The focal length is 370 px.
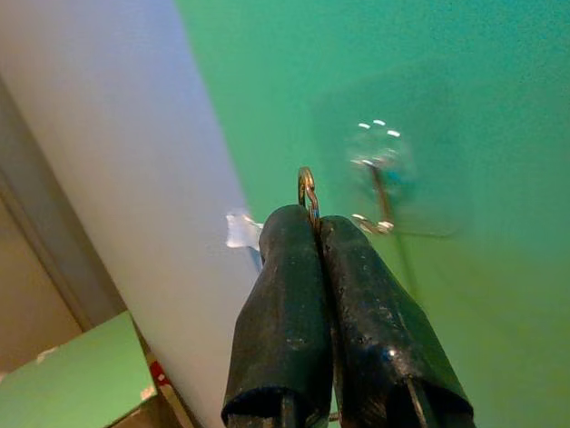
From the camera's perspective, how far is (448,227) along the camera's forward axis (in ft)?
0.39

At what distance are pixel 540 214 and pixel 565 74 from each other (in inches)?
1.40

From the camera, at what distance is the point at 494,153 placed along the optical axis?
0.324 feet

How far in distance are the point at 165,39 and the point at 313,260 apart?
0.19 m

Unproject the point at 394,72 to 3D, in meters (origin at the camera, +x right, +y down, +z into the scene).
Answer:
(0.033, -0.043, 0.109)

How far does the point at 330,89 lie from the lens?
0.13 metres

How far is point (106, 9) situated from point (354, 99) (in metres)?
0.22

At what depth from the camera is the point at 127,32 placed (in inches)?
9.40

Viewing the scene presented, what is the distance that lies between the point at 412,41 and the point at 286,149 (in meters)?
0.07

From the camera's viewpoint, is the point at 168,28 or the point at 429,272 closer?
the point at 429,272

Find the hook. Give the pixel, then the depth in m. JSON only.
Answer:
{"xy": [380, 191], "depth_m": 0.130}

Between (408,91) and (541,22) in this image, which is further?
(408,91)

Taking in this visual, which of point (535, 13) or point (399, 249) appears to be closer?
point (535, 13)

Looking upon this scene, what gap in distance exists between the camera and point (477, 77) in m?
0.09

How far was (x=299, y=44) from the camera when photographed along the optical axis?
13.0cm

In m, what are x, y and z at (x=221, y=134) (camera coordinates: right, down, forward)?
(-0.036, -0.045, 0.208)

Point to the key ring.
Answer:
[306, 188]

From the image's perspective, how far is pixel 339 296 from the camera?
6.7 cm

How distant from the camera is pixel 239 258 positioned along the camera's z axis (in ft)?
0.86
